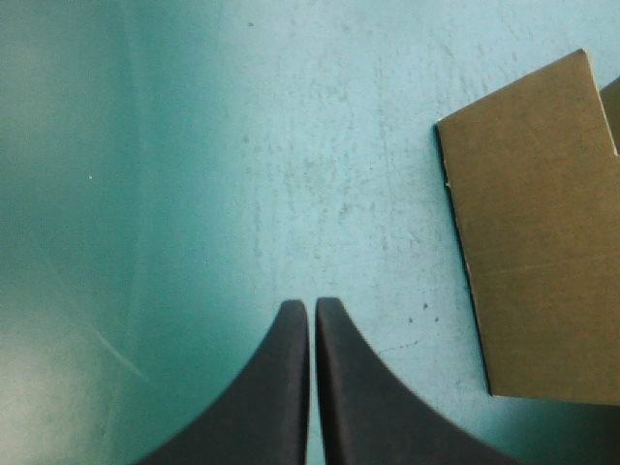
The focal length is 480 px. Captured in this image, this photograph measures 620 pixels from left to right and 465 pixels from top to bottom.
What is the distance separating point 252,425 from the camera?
6.7cm

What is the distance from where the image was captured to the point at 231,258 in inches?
11.55

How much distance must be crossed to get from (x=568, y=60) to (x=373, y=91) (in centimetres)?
12.5

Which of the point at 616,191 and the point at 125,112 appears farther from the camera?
the point at 125,112

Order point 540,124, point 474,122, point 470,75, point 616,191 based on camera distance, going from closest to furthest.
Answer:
point 616,191
point 540,124
point 474,122
point 470,75

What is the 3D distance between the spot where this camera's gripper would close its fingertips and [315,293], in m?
0.18

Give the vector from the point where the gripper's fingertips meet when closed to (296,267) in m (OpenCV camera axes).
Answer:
(-0.007, 0.006, 0.178)

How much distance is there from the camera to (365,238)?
0.31 m

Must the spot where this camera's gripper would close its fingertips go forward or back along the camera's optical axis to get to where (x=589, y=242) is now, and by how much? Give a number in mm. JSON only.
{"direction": "forward", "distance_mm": 119}

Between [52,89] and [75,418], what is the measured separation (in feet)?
0.64

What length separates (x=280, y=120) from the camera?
1.049 feet

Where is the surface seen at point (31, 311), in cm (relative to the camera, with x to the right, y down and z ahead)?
(-15.2, 5.7, 26.9)

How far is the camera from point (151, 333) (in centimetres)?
27.6

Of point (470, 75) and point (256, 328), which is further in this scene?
point (470, 75)

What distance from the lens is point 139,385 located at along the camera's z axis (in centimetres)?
26.9

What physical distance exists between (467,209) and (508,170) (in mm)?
41

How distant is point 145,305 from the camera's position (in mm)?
279

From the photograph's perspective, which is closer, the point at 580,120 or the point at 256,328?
the point at 580,120

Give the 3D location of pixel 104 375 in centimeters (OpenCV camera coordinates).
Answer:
(-11.2, 9.2, 26.7)

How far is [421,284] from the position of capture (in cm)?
30.9

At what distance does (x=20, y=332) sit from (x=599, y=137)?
317 mm

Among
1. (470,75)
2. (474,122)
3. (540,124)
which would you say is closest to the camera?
(540,124)

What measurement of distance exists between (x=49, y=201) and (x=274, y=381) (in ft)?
0.83

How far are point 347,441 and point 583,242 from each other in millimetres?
223

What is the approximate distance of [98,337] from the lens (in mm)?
271

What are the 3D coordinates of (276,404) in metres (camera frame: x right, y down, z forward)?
(-0.004, 0.030, 0.073)

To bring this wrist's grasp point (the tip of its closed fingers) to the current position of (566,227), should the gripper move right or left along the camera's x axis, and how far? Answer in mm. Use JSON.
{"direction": "right", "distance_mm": 132}
